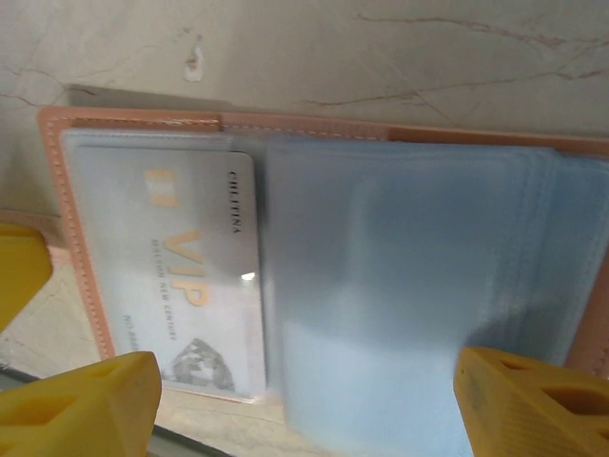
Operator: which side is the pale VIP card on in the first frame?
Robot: left
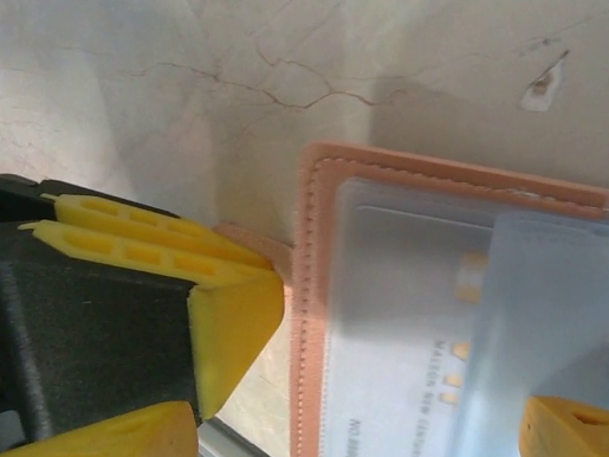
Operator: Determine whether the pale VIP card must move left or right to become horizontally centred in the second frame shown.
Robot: left
